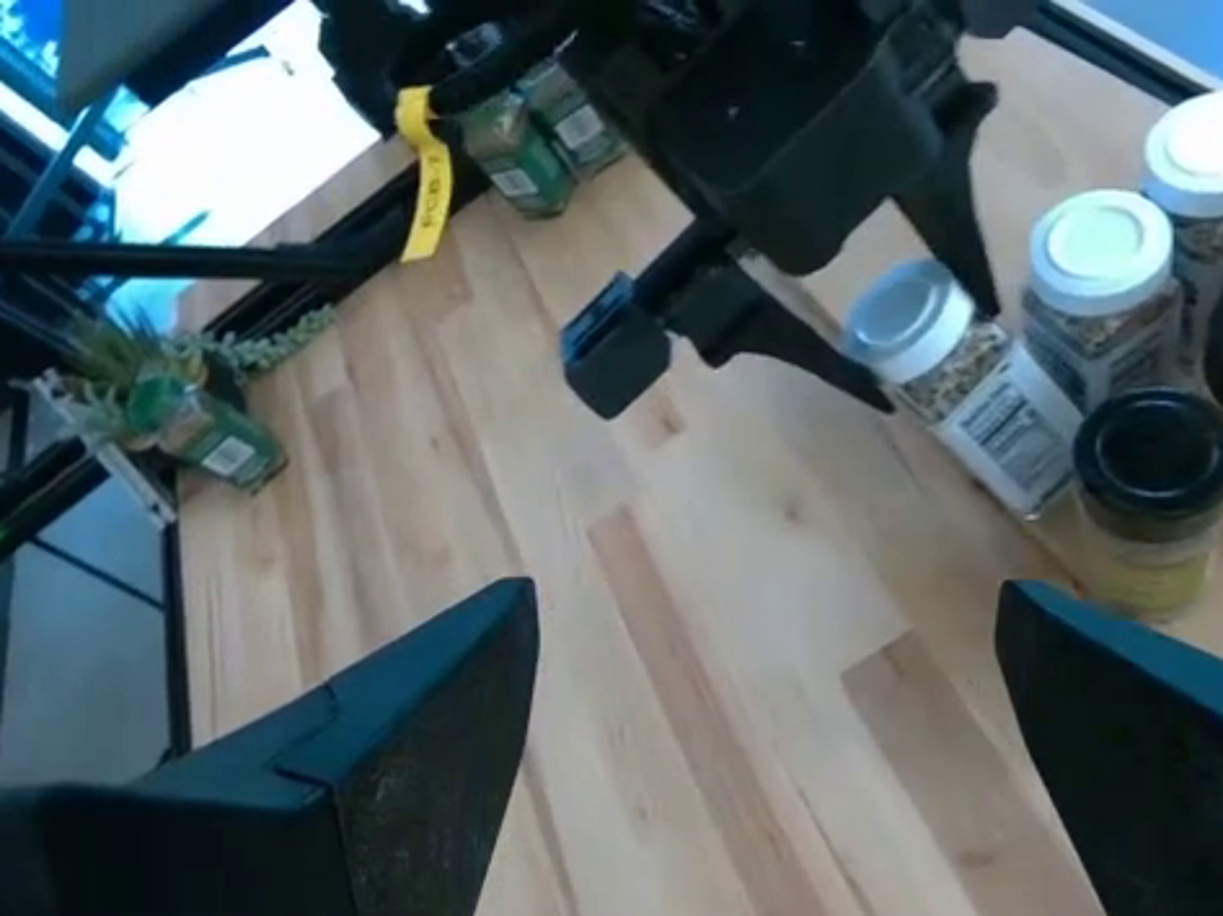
the green-lidded jar at (202, 430) depth (cm)	60.8
the green-lidded jar at (202, 430) width, estimated (cm)	5.1
the small jar at (1157, 454) → the white-lidded jar at (1105, 296) length (cm)	6.1
